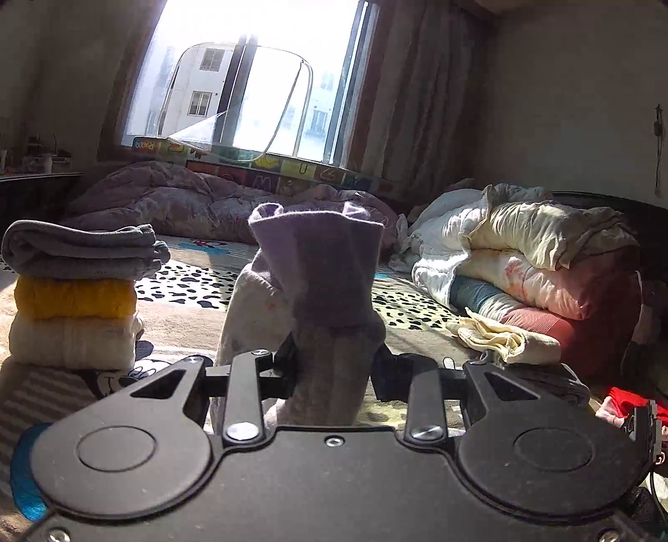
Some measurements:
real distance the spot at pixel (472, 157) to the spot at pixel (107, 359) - 80.6 inches.
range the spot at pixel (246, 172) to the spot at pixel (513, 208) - 50.2 inches.
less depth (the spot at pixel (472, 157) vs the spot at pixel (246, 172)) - The spot at pixel (246, 172).
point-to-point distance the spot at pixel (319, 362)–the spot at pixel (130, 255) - 13.6 inches.
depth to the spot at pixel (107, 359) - 12.1 inches.
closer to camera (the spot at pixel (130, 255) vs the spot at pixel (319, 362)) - The spot at pixel (319, 362).
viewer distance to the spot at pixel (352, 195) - 60.3 inches.
